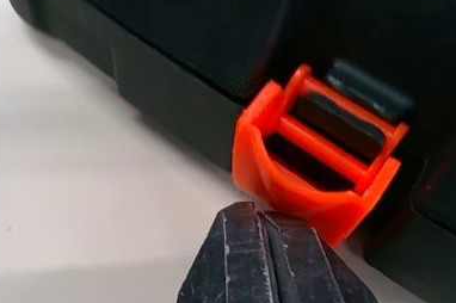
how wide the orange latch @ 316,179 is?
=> Approximately 28 mm.
